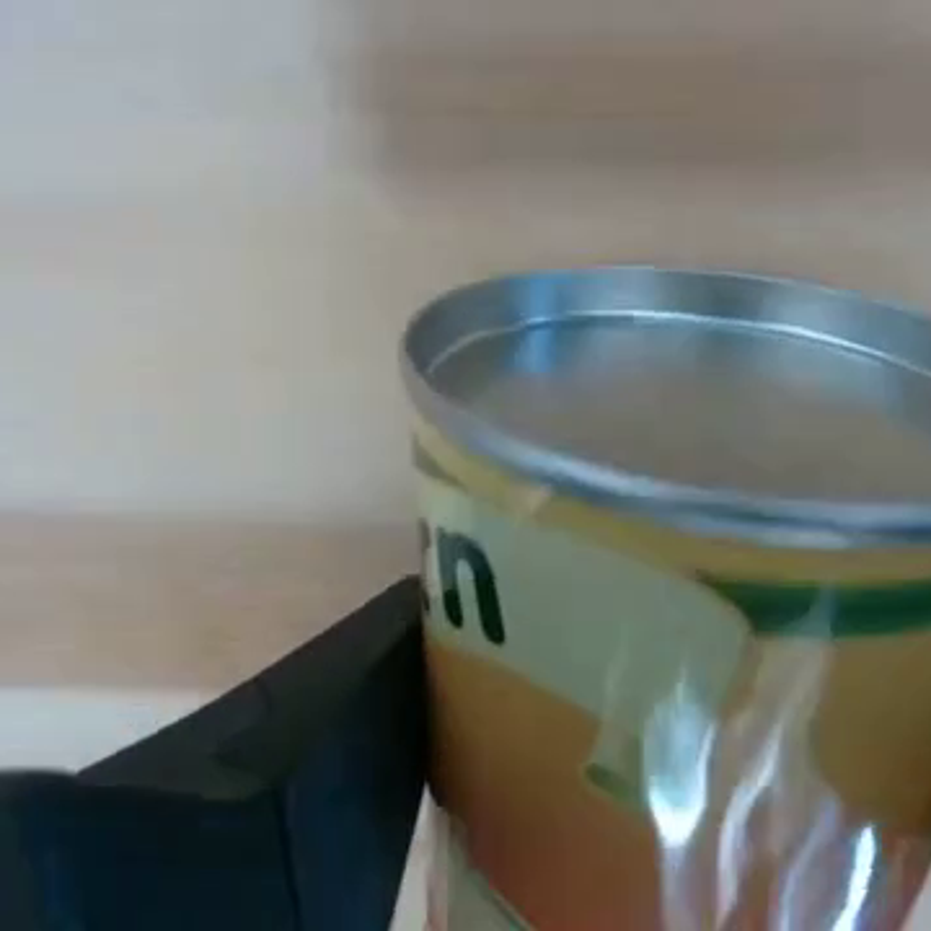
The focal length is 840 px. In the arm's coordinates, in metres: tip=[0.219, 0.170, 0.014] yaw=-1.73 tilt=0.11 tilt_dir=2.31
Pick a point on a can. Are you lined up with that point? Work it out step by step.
Can: pixel (759, 658)
Spot straight below the gripper: (664, 614)
Gap right in the image: about 0.007 m
Gap up in the image: about 0.022 m (measured in the arm's xy plane; from this camera angle, the point appears below the landing spot)
Image right, in the arm's axes = (cos(yaw), sin(yaw)) = (cos(-1.73), sin(-1.73)) = (-0.159, -0.987)
Image up, in the arm's axes = (-sin(yaw), cos(yaw)) = (0.987, -0.159)
Move = gap right * image right + gap up * image up = 0.007 * (-0.159, -0.987) + 0.022 * (0.987, -0.159) = (0.021, -0.010) m
Target = tip + move = (0.219, 0.170) + (0.021, -0.010) = (0.240, 0.160) m
Distance to move = sqrt(0.021^2 + (-0.010)^2) = 0.023 m
Lined up (within 0.02 m)? 0.023 >= 0.02, so no
